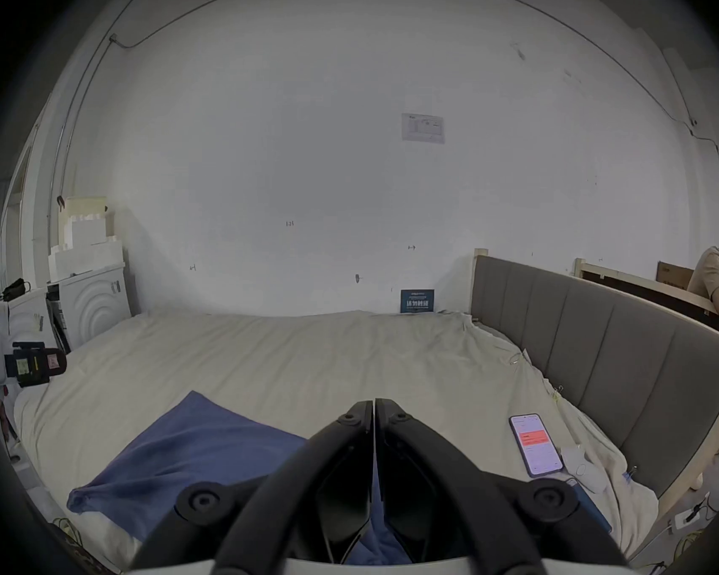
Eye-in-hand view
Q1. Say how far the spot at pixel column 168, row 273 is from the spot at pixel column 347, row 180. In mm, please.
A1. 1222 mm

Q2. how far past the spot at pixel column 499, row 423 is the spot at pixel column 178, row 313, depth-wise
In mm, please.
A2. 762 mm

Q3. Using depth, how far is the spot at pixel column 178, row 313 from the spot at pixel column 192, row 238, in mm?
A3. 442 mm

